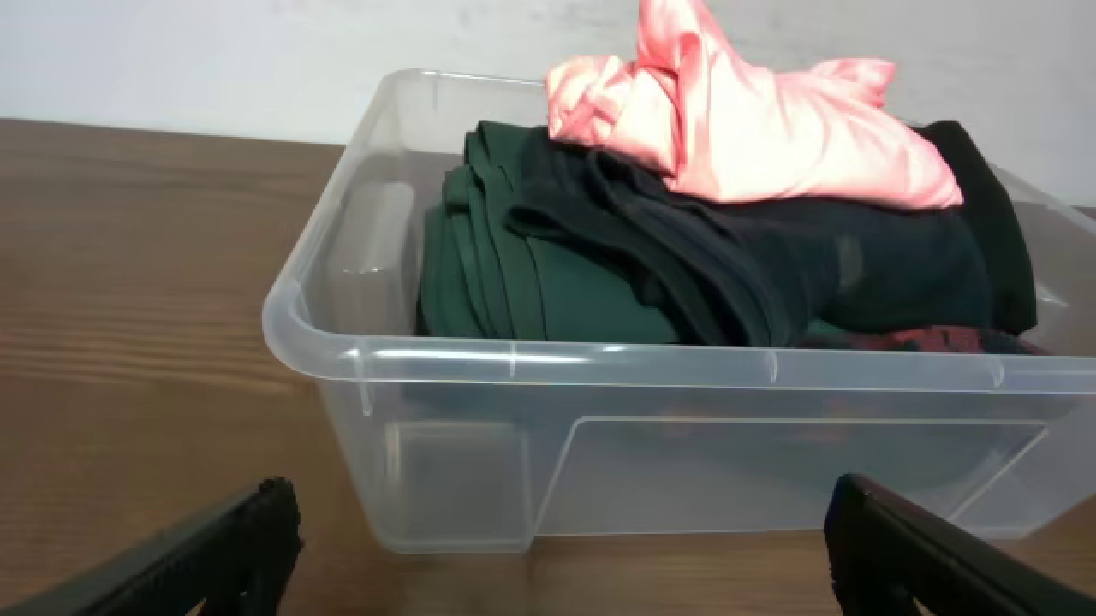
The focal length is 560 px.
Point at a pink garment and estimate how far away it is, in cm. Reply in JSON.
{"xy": [756, 127], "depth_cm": 23.9}
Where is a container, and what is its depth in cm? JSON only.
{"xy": [516, 447], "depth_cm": 19.9}
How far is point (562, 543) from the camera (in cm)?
25.9
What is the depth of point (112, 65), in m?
0.52
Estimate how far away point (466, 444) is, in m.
0.19
